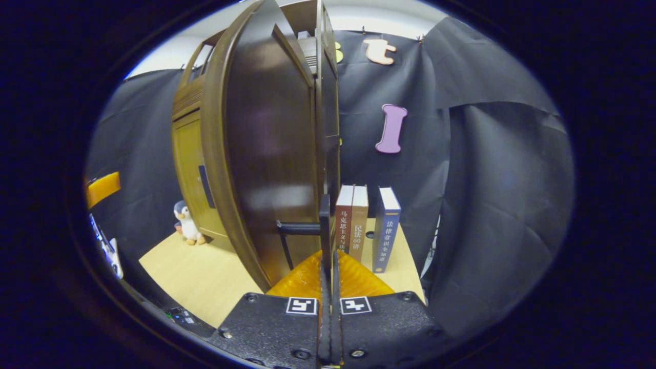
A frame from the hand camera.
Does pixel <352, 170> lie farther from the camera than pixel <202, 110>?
yes
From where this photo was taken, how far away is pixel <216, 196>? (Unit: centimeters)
~8.1 cm
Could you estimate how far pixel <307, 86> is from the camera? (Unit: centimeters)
~23.6 cm
